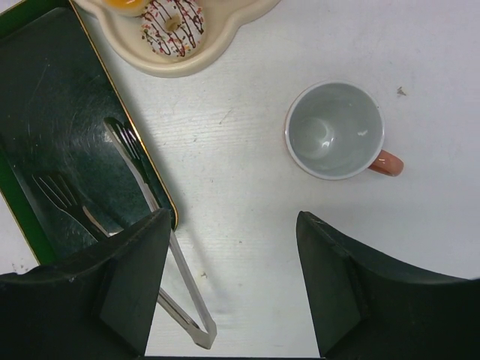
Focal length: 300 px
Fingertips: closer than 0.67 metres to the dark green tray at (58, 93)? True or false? True
